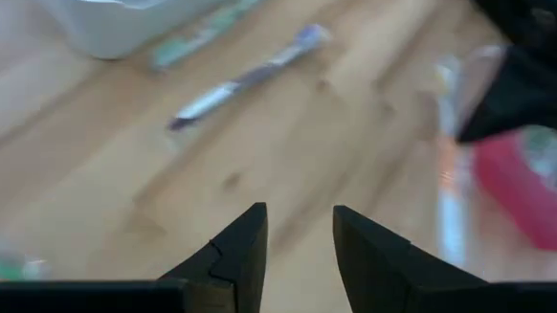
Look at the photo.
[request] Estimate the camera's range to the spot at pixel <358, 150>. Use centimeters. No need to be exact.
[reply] 33 cm
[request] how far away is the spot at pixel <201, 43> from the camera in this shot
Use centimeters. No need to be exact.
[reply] 29 cm
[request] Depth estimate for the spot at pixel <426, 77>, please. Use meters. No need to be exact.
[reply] 0.40 m
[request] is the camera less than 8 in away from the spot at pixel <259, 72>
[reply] no
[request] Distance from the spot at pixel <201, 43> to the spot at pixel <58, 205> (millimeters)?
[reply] 178 mm
